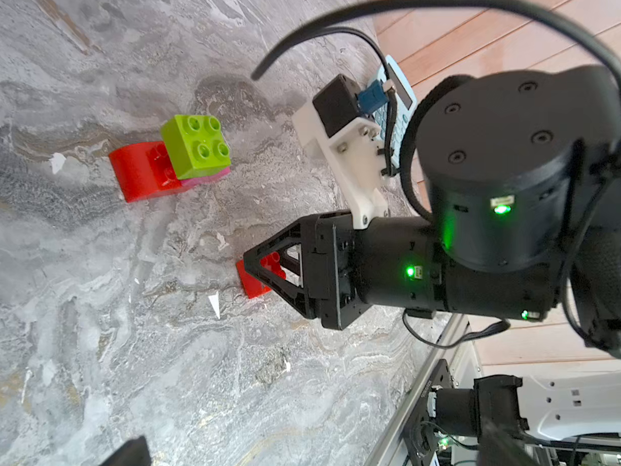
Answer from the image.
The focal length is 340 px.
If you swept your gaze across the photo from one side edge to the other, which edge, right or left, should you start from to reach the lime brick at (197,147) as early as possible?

left

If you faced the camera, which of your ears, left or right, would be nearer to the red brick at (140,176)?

right

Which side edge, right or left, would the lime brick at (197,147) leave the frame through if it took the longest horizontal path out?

right

